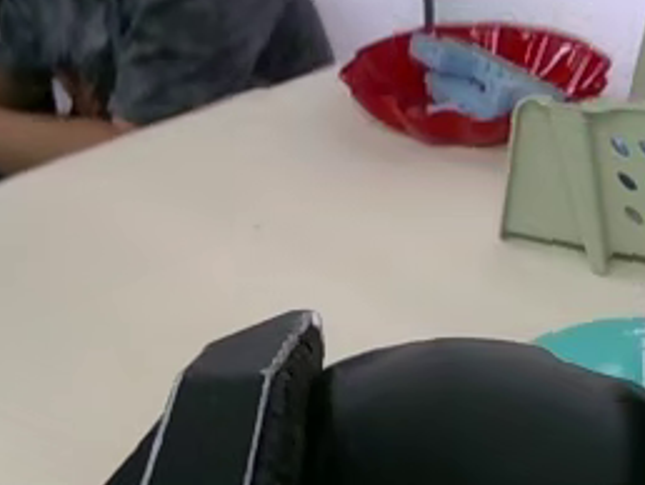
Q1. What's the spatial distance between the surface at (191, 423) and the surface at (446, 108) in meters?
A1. 0.760 m

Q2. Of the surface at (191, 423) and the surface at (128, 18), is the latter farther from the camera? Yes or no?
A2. yes

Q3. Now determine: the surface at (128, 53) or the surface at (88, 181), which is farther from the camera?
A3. the surface at (128, 53)

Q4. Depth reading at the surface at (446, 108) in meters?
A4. 0.811 m

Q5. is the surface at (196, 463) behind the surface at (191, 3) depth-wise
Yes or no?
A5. no

